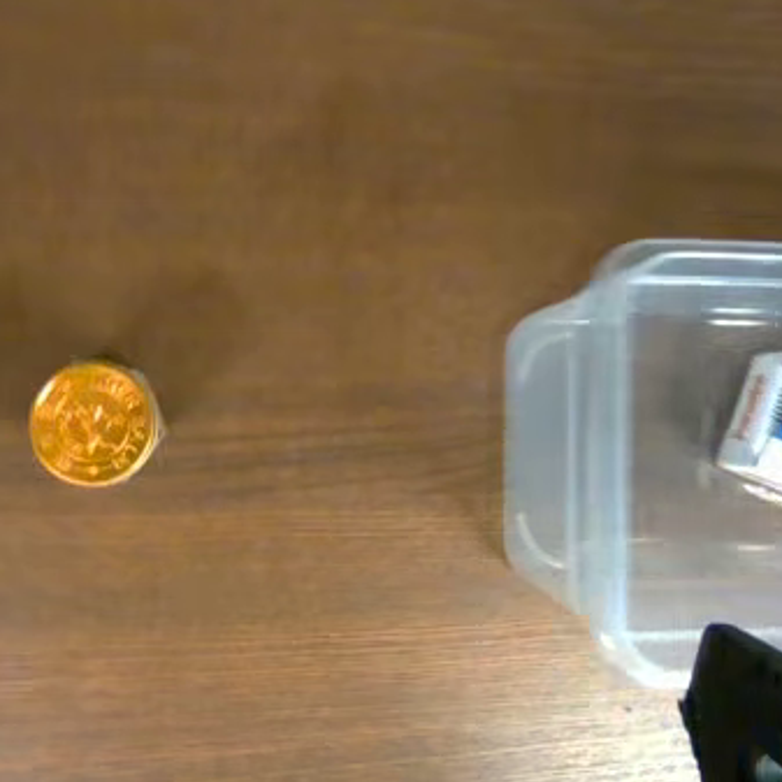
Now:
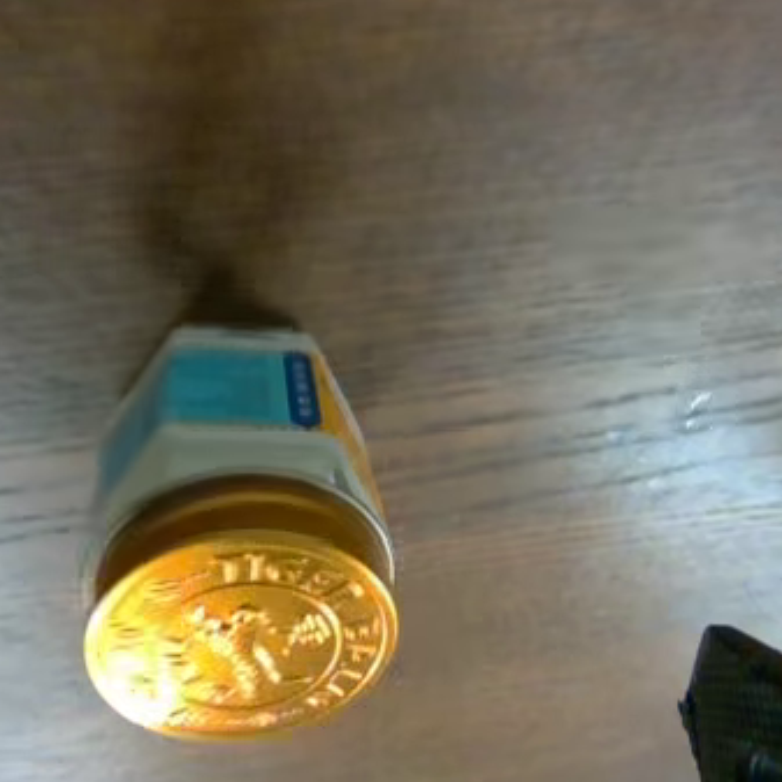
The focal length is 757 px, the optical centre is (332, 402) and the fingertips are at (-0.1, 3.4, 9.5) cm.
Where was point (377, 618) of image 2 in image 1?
[143, 410]
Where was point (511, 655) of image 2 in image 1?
[257, 617]
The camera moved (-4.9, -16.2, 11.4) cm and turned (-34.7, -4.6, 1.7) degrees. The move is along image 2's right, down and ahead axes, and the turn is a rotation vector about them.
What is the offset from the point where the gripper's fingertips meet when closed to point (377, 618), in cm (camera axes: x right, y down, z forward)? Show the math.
In image 1: (143, 410)
Lens distortion: small
Without the rotation = (143, 410) rotated by (34.7, 4.6, -1.7) degrees = (170, -99)
Disparity in y = -99 − 618 = -717 px
Pixels from centre = -99 − 402 = -501 px
Depth = (focal length × move down − pixels from centre × move ahead) ÷ disparity = (757 × (-16.2) − (-501) × 11.4) ÷ (-717) = (-12263.4 − (-5711.4)) ÷ (-717) = -6552 ÷ (-717) = 9.1 cm
Right of the camera = (x − centre x) × depth ÷ focal length = (377 − 332) × 9.1 ÷ 757 = 0.5 cm
Down from the camera = (y − centre y) × depth ÷ focal length = (618 − 402) × 9.1 ÷ 757 = 2.6 cm
From the fingertips = (right, down, depth) − fingertips = (0.5, 2.6, 9.1) − (-0.1, 3.4, 9.5) = (0.6, -0.8, -0.4) cm
Is that point where the fingertips would close? yes
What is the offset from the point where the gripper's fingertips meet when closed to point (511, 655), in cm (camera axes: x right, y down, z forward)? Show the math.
In image 1: (257, 617)
Lens distortion: small
Without the rotation = (257, 617) rotated by (34.7, 4.6, -1.7) degrees = (319, 145)
Disparity in y = 145 − 655 = -510 px
Pixels from centre = 145 − 402 = -257 px
Depth = (focal length × move down − pixels from centre × move ahead) ÷ disparity = (757 × (-16.2) − (-257) × 11.4) ÷ (-510) = (-12263.4 − (-2929.8)) ÷ (-510) = -9333.6 ÷ (-510) = 18.3 cm
Right of the camera = (x − centre x) × depth ÷ focal length = (511 − 332) × 18.3 ÷ 757 = 4.3 cm
Down from the camera = (y − centre y) × depth ÷ focal length = (655 − 402) × 18.3 ÷ 757 = 6.1 cm
From the fingertips = (right, down, depth) − fingertips = (4.3, 6.1, 18.3) − (-0.1, 3.4, 9.5) = (4.4, 2.7, 8.8) cm
Is that point where the fingertips would close? no
